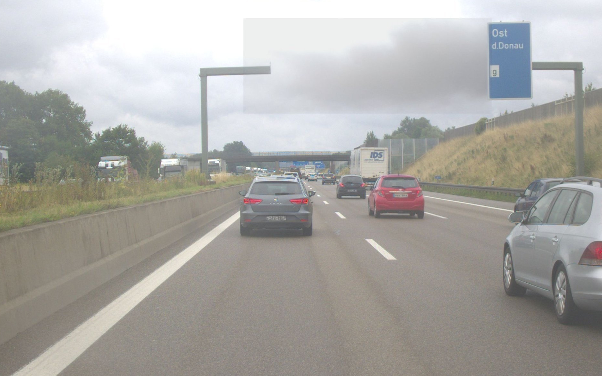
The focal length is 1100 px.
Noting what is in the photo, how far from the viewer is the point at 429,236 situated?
2640 centimetres

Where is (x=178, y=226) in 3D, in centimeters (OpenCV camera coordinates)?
(-260, 82, 2350)

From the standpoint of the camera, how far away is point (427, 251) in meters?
21.5

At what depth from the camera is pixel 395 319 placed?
1170cm

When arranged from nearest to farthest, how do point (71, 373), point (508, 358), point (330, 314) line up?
point (71, 373) < point (508, 358) < point (330, 314)

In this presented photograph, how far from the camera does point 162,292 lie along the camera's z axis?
1394 centimetres

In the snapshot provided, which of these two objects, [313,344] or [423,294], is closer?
[313,344]

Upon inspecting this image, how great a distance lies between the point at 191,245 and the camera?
22800mm

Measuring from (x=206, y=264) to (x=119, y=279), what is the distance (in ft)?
11.1

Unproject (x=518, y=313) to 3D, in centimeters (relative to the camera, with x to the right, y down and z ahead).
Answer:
(240, 137, 1216)

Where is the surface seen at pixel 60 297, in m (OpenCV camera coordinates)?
(-2.54, 1.15, 11.64)

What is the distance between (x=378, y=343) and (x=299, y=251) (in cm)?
1109

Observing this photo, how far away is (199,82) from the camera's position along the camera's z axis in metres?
60.8

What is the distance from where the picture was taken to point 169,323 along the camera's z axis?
37.1 ft

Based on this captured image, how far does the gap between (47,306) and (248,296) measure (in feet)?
10.5

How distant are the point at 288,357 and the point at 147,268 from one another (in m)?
8.35

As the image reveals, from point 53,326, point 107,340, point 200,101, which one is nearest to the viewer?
point 107,340

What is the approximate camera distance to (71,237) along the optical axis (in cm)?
1278

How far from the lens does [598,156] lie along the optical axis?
62764 mm

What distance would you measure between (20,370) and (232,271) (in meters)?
8.56

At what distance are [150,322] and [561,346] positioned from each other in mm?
4202

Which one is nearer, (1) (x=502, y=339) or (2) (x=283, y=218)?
(1) (x=502, y=339)

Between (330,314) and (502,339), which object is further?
(330,314)
